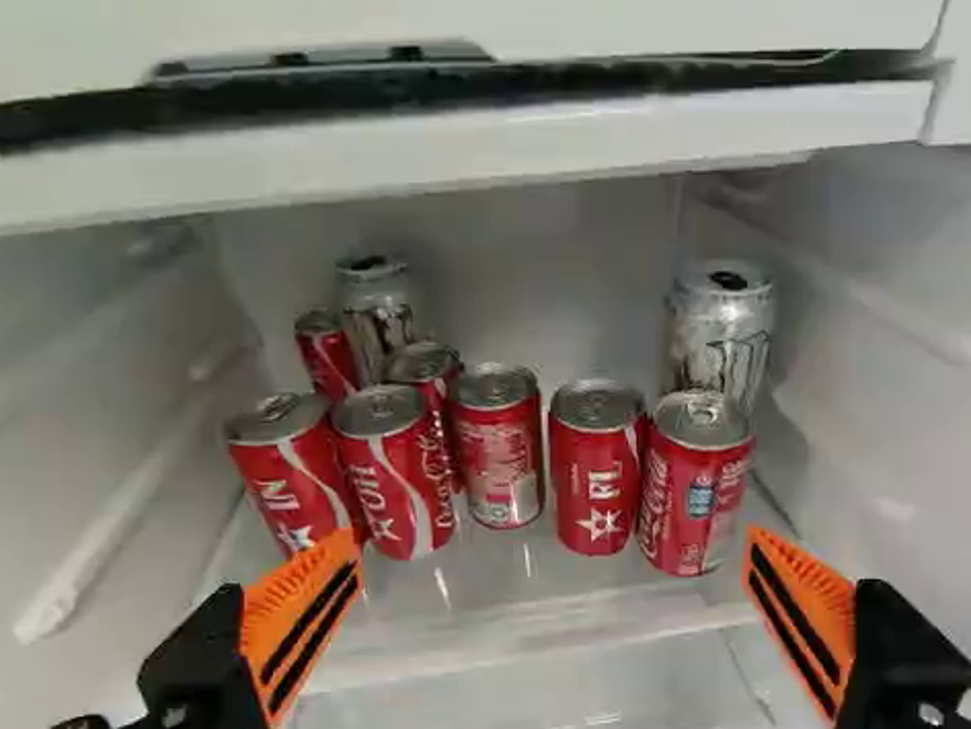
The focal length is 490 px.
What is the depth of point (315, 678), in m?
0.26
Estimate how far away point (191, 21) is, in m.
0.11
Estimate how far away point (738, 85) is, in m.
0.14
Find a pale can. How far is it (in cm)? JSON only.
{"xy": [594, 424], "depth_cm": 26.4}
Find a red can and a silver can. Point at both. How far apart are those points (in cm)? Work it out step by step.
Red can: at (393, 454), depth ≈ 27.0 cm
Silver can: at (721, 298), depth ≈ 26.9 cm
Offset in the image plane ≈ 20.0 cm
Depth offset = 27.0 − 26.9 = 0.1 cm
Total distance = √(offset in the image plane² + depth offset²) = √(20.0² + 0.1²) = 20.0 cm
